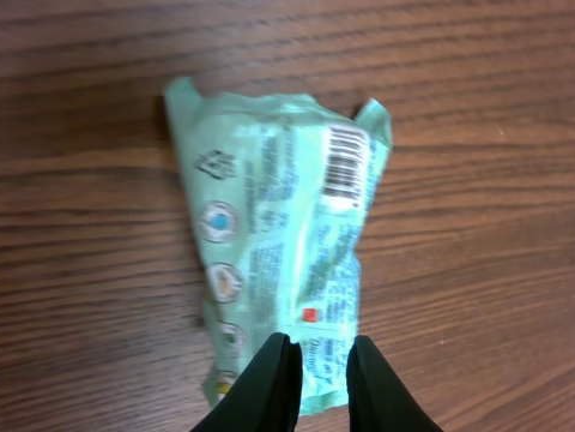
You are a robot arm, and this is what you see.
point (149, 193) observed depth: 0.15 m
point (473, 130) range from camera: 0.18 m
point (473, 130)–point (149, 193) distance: 0.14 m
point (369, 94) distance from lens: 0.16 m
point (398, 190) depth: 0.17 m
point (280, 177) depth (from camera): 0.12 m
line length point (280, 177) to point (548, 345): 0.22 m
